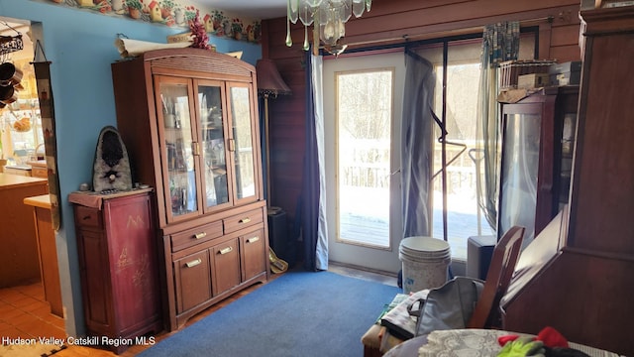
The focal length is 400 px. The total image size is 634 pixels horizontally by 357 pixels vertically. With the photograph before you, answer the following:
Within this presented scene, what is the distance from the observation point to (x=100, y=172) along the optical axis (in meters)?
2.51

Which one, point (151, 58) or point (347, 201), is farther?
point (347, 201)

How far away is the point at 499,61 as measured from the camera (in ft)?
8.90

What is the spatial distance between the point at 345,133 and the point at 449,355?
278cm

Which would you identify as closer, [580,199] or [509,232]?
[580,199]

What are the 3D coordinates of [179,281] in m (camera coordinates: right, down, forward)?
(-0.95, 0.71, 2.77)

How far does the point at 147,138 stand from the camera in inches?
101

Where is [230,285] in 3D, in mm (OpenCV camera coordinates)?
(-692, 850, 3180)

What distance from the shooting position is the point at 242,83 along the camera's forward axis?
3.24 meters

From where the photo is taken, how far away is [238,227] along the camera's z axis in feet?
10.6

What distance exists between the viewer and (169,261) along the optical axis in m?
2.70

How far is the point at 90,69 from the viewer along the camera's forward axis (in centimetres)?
256

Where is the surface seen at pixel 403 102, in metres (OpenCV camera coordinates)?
(0.71, -0.62, 3.24)

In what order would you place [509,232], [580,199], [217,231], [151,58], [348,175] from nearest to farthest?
[580,199] < [509,232] < [151,58] < [217,231] < [348,175]

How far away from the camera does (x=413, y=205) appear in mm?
3295

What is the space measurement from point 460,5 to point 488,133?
3.20 feet

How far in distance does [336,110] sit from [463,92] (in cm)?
114

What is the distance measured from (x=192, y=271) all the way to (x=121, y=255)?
0.53 meters

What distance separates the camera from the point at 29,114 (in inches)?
249

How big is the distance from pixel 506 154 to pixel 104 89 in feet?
8.27

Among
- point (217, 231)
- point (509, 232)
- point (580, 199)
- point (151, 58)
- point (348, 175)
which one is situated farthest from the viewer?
point (348, 175)

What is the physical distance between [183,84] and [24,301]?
2.21m

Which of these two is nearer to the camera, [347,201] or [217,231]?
[217,231]
